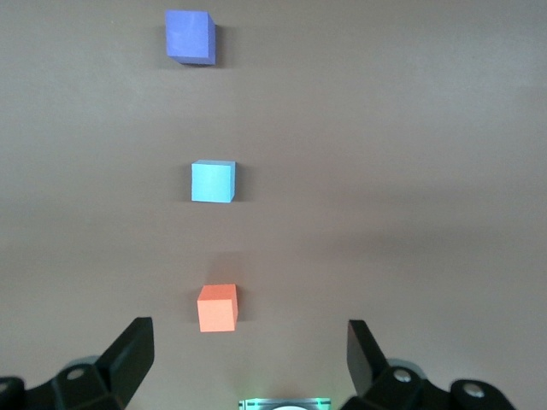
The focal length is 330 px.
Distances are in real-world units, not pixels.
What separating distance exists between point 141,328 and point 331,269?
0.52 m

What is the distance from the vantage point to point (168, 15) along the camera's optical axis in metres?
0.46

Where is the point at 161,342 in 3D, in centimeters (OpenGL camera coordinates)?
(-22.8, -27.2, -65.8)

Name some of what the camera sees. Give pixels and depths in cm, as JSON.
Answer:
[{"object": "orange block", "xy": [217, 307], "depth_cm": 57.7}, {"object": "blue block", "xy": [214, 182], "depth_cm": 51.9}, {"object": "purple block", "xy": [189, 37], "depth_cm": 46.8}]

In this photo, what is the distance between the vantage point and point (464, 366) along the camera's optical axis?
684 millimetres

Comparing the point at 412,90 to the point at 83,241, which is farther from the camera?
the point at 83,241

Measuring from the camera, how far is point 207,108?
1.807 ft

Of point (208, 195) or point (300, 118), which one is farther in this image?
point (300, 118)

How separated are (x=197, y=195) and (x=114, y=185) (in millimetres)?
169

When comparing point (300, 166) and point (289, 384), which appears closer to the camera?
point (300, 166)

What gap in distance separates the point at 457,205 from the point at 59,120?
0.71 meters

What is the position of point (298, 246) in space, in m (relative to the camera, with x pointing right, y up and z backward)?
(0.043, -0.074, -0.613)

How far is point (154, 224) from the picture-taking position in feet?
1.96

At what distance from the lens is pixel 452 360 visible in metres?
0.68

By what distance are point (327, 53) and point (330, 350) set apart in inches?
22.01

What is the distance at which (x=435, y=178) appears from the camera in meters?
0.59

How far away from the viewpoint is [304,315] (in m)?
0.65

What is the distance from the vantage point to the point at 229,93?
0.55 meters
